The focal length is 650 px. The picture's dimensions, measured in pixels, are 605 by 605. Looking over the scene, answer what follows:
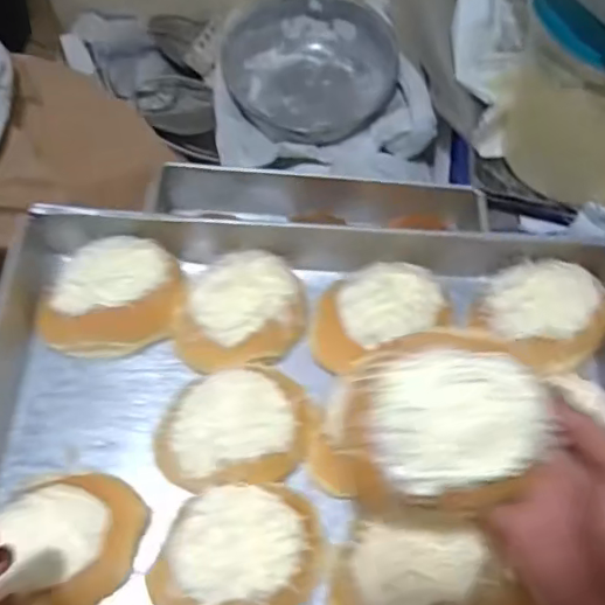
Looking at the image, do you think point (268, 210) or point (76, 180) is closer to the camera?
point (268, 210)

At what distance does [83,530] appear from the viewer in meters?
0.44

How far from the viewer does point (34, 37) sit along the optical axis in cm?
211.0

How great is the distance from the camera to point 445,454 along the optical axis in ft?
1.10

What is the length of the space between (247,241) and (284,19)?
857 mm

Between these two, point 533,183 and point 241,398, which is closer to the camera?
point 241,398

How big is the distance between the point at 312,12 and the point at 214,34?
7.95 inches

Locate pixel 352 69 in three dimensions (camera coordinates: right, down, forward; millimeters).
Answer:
(99, -467, 1299)

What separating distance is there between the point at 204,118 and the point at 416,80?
0.39 m

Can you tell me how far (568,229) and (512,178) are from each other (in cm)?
11.6

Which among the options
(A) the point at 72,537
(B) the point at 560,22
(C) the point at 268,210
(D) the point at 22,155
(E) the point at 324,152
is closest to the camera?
(A) the point at 72,537

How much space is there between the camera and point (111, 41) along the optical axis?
140.5 centimetres

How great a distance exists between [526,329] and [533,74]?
19.39 inches

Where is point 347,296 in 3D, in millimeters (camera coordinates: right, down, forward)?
(37, -5, 546)

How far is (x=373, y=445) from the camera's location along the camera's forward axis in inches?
13.82

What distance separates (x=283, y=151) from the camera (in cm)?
121.4

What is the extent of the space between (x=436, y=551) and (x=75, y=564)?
243mm

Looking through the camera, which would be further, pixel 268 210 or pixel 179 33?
pixel 179 33

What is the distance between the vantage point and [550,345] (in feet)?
1.75

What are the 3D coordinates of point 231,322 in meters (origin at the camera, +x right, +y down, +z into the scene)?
(-0.057, 0.016, 0.525)

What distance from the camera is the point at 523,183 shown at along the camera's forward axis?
102.4 cm

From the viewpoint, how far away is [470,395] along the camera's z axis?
33.6cm

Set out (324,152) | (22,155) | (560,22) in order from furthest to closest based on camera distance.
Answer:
(324,152) → (22,155) → (560,22)
